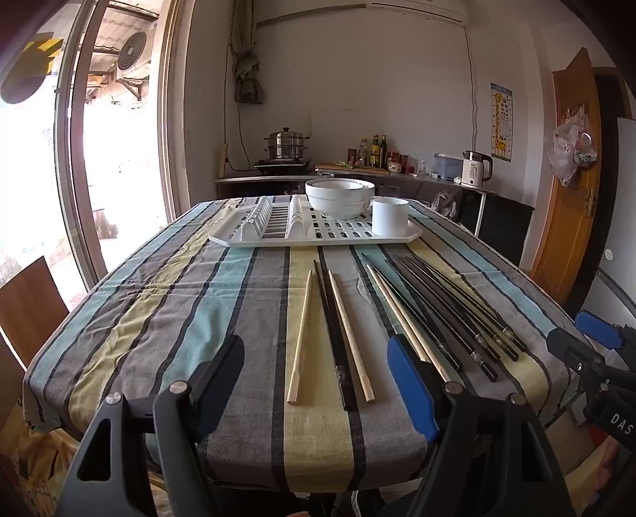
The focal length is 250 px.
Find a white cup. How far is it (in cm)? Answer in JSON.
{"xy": [390, 217], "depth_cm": 40.2}
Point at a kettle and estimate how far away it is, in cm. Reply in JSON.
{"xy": [475, 169], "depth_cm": 116.6}
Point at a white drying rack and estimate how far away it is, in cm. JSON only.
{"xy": [247, 239], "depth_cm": 39.6}
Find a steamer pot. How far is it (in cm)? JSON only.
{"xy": [286, 145], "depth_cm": 141.0}
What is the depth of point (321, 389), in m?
0.168
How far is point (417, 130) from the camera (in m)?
1.486
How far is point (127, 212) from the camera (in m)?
1.966
